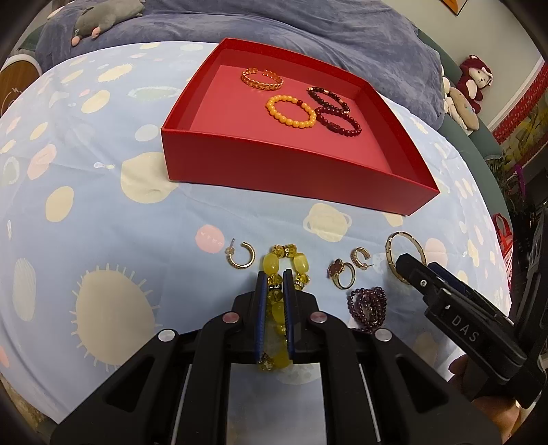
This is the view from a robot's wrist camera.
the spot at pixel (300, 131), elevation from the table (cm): 0
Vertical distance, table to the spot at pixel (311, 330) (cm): 5
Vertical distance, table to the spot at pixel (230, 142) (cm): 5
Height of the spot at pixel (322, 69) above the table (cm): 3
